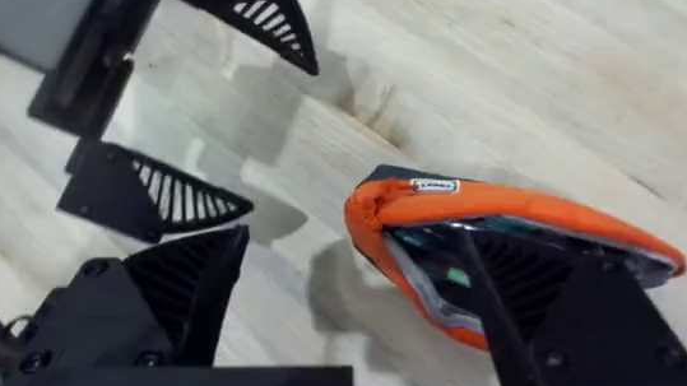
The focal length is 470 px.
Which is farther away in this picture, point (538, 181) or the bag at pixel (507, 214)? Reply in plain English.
Point (538, 181) is further away.

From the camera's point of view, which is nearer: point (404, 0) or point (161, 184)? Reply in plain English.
It's point (161, 184).

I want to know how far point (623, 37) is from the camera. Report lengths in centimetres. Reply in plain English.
Close to 38.9 cm.

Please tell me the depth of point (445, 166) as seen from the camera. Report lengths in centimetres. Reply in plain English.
The camera is 40.1 cm from point (445, 166).

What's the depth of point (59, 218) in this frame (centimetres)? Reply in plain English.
Maybe 45.8 cm.

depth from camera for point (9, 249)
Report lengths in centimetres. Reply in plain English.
Point (9, 249) sits about 46.4 cm away.

